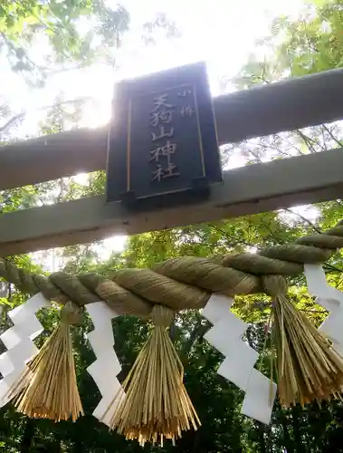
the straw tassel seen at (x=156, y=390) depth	1.81 metres
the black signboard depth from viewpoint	2.47 metres
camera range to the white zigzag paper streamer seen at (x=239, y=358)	1.88 metres
